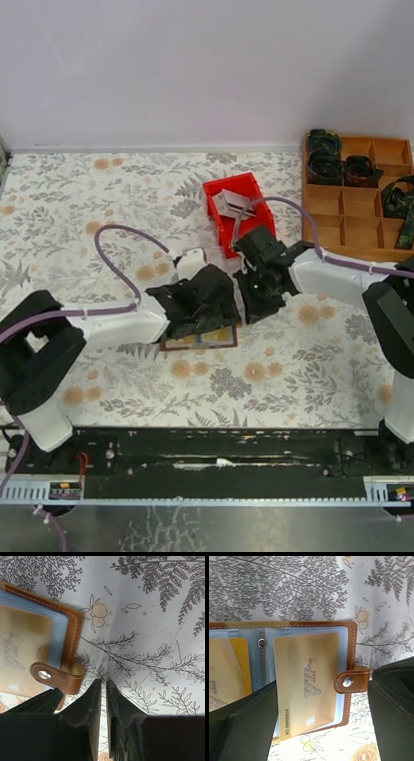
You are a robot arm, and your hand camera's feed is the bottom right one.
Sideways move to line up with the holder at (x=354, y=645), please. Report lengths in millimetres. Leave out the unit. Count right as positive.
26
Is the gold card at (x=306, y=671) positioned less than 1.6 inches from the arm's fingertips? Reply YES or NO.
YES
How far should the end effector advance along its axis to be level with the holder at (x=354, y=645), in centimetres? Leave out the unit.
3.6
